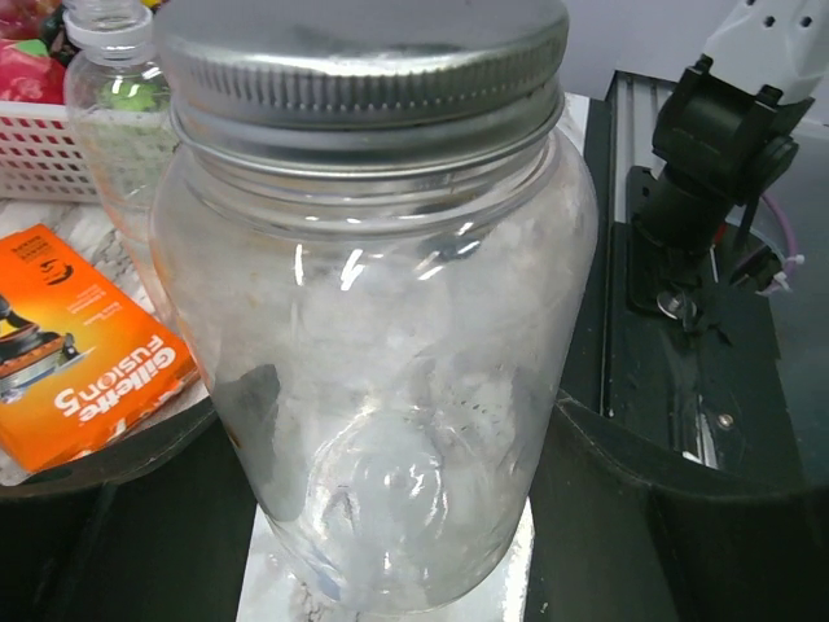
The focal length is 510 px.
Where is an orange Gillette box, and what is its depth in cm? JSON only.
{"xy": [91, 363], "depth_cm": 29.6}
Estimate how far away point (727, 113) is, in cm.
32.7
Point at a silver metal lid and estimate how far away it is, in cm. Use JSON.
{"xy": [301, 87], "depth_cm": 5.0}
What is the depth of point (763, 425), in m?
0.33
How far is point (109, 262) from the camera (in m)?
0.38
